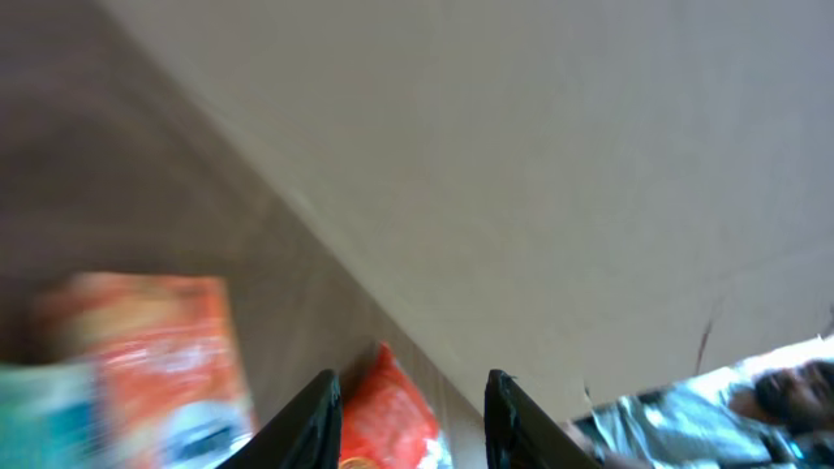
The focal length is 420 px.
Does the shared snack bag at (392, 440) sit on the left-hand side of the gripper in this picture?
yes
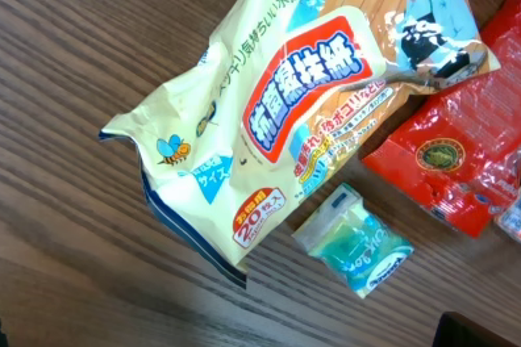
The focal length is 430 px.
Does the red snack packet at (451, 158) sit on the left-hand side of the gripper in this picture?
no
